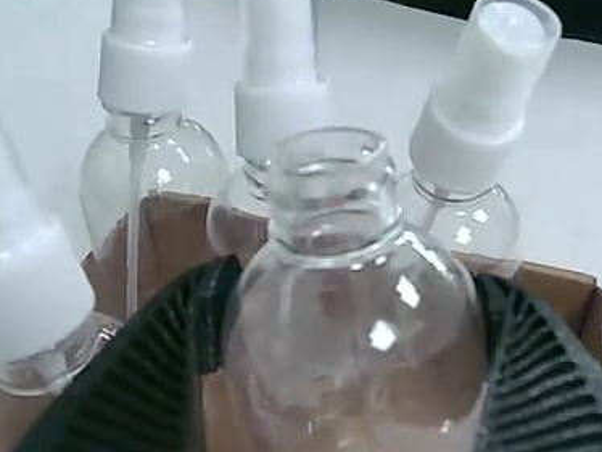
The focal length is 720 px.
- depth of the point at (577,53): 43.1 centimetres.
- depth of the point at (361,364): 12.2 centimetres.
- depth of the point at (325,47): 44.0 centimetres.
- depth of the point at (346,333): 12.2 centimetres.
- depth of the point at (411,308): 12.1 centimetres.
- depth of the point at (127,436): 9.3 centimetres.
